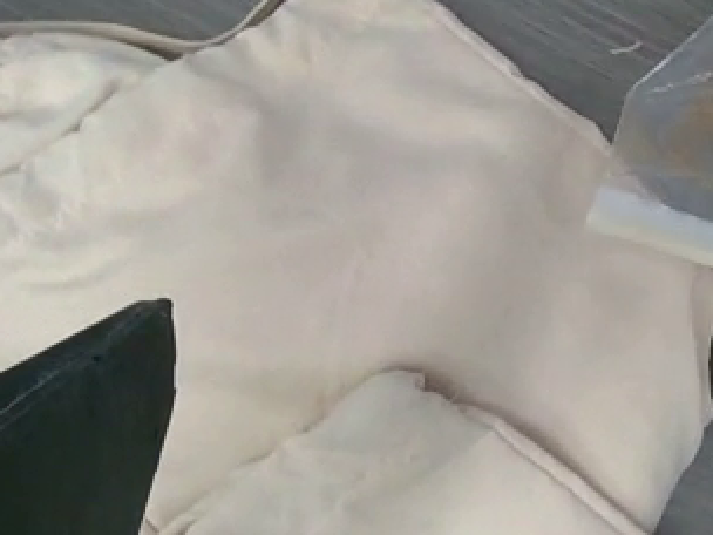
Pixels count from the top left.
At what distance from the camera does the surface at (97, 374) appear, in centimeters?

12.3 cm

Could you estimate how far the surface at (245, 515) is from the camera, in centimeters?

31.8 cm

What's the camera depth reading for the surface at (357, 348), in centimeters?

31.6 cm

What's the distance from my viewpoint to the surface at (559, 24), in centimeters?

35.4 cm

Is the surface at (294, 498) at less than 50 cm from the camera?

Yes

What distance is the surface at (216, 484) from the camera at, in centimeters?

32.9 cm

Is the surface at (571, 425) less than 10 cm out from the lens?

No

